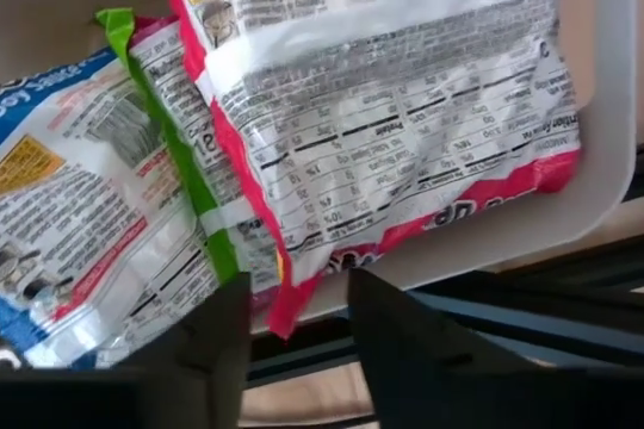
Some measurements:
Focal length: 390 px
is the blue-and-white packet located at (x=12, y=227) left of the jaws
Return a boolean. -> true
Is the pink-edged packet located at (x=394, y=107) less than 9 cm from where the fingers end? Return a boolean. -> true
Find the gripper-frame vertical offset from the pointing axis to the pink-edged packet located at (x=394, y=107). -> 4.7 cm up
